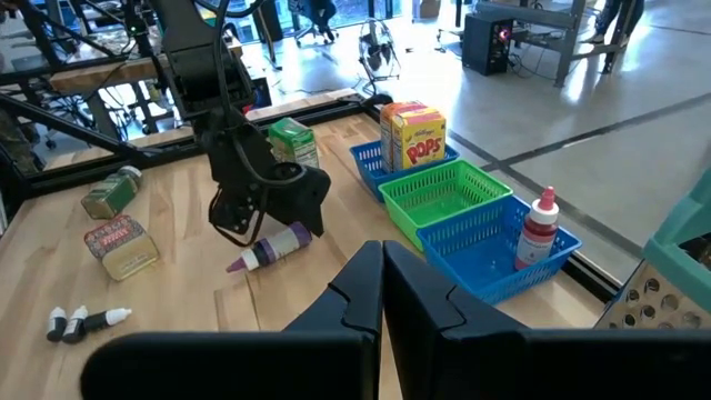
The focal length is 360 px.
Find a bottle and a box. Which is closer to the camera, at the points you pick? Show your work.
Bottle: pixel (539, 231), depth ~ 39.4 cm
Box: pixel (420, 123), depth ~ 52.6 cm
Compare the depths: 39.4 < 52.6
Answer: bottle
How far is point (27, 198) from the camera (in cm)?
68.5
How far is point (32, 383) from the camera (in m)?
0.379
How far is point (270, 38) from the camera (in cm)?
452.8
